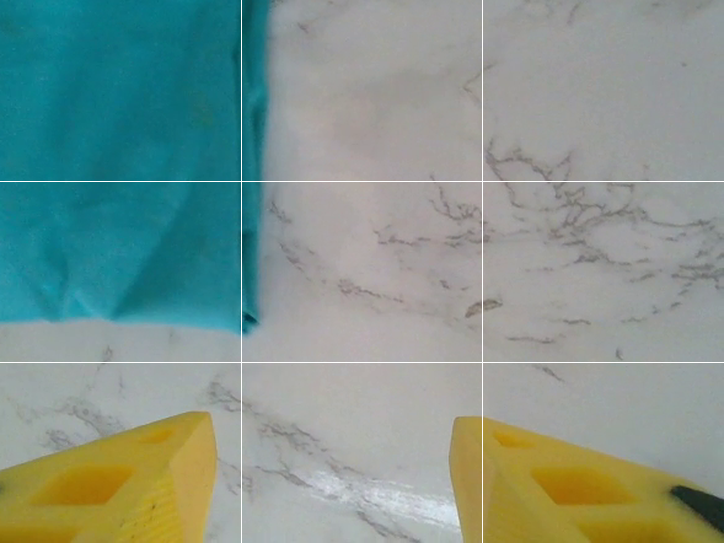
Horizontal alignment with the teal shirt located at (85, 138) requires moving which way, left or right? left
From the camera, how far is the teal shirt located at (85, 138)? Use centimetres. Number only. 24.5
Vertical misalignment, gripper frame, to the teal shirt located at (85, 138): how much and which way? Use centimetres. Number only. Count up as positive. +2.3
